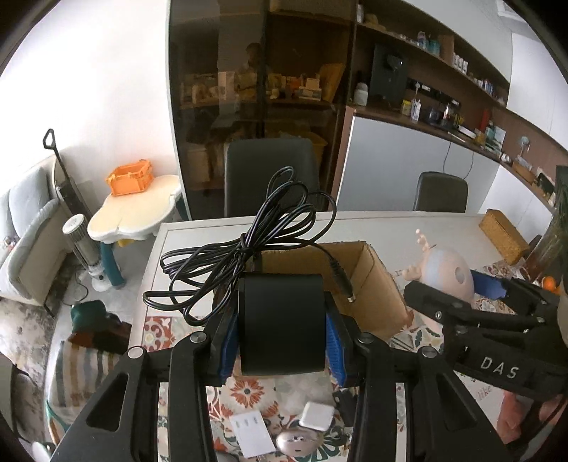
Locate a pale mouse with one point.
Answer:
(294,441)

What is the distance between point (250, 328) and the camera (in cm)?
9.3

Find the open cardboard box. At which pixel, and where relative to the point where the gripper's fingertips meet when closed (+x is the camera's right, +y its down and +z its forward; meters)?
[373, 284], offset (0.141, 0.031, 0.180)

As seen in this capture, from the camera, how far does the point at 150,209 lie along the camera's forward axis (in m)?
1.01

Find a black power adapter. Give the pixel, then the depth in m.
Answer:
(282, 323), 0.094 m

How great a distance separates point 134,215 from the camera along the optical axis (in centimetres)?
97.5

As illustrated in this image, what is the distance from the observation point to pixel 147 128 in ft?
3.50

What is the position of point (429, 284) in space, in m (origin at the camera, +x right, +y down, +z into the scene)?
(0.099, 0.028, 0.120)

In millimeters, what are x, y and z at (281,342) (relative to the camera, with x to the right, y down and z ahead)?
(0, 46, 92)

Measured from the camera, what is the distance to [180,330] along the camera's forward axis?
1.148 ft

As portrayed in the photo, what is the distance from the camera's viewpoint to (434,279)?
11.9cm

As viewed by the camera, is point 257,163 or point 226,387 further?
point 257,163

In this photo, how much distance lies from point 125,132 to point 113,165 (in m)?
0.27

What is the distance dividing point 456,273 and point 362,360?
108 millimetres

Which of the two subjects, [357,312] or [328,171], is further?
[328,171]

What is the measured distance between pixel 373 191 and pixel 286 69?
2.768 feet

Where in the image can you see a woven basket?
(502,236)

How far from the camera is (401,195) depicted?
1166 mm

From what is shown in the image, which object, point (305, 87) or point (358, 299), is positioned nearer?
point (358, 299)

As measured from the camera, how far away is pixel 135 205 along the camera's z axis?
1.04 m

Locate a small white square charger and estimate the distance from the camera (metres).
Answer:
[315, 416], 0.236 metres

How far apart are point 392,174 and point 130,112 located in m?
1.64

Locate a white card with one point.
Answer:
(248, 435)
